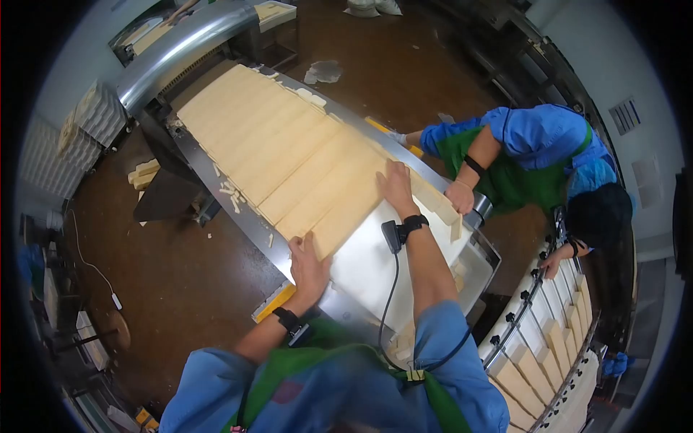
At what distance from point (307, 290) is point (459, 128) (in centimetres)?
101.9

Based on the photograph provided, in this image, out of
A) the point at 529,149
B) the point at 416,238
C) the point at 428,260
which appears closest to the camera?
the point at 428,260

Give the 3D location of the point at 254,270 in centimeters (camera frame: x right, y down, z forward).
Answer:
(-71.9, 33.4, 146.5)

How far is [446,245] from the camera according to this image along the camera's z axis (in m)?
0.64

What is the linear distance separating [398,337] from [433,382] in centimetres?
37.7

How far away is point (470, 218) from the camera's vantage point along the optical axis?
0.65 m

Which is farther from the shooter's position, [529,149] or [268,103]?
[268,103]

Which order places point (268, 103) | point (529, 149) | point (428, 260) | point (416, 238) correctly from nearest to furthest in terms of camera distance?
point (428, 260) → point (416, 238) → point (529, 149) → point (268, 103)

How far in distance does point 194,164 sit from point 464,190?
98.2 cm

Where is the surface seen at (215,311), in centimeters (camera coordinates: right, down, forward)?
(-106.8, 67.0, 137.0)

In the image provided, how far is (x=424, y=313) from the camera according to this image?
0.33 m

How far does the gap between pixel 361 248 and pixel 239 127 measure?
578 millimetres

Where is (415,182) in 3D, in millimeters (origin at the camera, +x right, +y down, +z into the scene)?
(182, -124, 637)

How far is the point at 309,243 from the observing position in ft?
1.69

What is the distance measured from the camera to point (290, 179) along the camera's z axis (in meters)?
0.60

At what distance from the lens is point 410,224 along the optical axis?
0.47 m

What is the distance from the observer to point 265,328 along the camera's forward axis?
37.9 cm

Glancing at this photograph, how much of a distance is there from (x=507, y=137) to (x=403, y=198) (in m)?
0.39

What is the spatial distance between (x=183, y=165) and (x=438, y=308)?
1318mm

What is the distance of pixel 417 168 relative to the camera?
72.2 cm

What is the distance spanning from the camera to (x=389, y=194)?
552 mm

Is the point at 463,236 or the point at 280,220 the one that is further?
the point at 463,236

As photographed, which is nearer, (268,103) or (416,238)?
(416,238)
